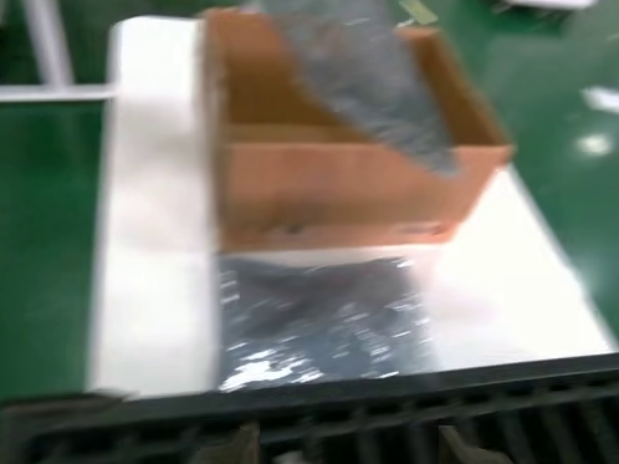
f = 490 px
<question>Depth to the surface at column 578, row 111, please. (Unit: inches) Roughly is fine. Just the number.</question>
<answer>95</answer>
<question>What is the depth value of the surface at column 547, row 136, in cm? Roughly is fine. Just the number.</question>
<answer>220</answer>
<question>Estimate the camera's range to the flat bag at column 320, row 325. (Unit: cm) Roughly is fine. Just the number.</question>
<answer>51</answer>
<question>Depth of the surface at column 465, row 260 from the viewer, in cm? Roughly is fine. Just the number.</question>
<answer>63</answer>
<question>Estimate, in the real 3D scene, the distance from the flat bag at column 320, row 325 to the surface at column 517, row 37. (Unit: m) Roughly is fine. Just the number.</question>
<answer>2.86</answer>
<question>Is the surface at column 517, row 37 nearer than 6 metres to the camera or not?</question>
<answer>yes</answer>
